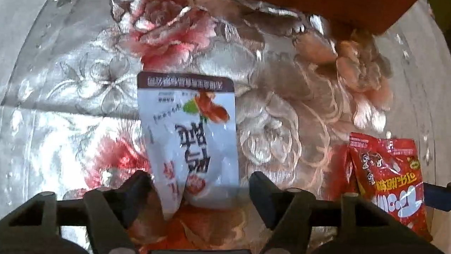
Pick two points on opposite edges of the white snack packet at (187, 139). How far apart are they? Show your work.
Physical size: about 5.4 cm
Edges: (144, 144), (236, 134)
Size in the image = sqrt((236 - 144)^2 + (144 - 134)^2) = 93 px
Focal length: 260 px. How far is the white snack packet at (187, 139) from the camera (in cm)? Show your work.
Depth = focal length * physical size / size in the image = 260 * 5.4 / 93 = 15.1 cm
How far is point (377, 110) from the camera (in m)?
0.19
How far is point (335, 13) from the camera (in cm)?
20.7
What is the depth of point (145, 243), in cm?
14.8
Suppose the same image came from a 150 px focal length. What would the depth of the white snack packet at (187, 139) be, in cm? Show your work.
Depth = focal length * physical size / size in the image = 150 * 5.4 / 93 = 8.7 cm
